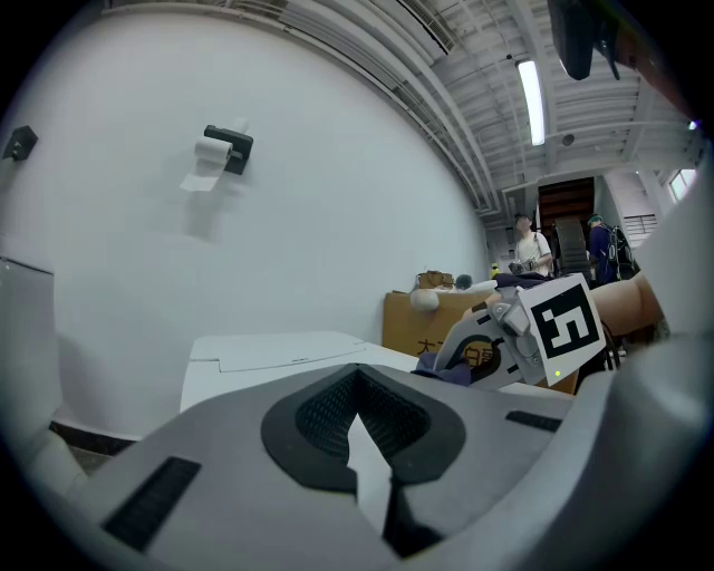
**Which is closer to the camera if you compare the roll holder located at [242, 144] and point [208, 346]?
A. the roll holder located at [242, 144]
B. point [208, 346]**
B

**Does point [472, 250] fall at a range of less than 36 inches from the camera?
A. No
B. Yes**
A

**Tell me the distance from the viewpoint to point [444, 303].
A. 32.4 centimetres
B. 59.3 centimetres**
B

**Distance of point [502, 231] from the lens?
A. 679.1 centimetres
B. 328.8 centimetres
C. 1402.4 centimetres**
B

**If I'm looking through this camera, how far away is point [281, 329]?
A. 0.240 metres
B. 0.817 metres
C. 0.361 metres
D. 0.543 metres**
D

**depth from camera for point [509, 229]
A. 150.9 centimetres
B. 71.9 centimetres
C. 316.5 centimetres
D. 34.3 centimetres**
C

